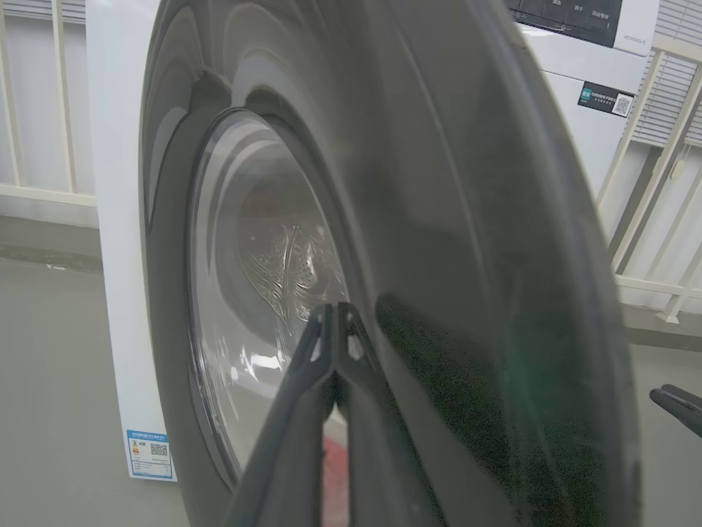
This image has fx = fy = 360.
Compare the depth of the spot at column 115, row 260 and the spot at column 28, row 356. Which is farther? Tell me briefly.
Probably the spot at column 28, row 356.
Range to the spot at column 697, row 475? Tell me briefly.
It's roughly 83.9 cm from the lens.
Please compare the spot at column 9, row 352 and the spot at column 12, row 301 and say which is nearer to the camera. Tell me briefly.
It looks like the spot at column 9, row 352 is nearer.
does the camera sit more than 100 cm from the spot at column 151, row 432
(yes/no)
No.
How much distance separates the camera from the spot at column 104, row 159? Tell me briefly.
Roughly 38.2 cm.
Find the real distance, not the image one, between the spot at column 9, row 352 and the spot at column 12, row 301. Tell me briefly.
That's roughly 20.6 cm.
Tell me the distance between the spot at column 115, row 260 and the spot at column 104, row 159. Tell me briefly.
Roughly 12.4 cm.
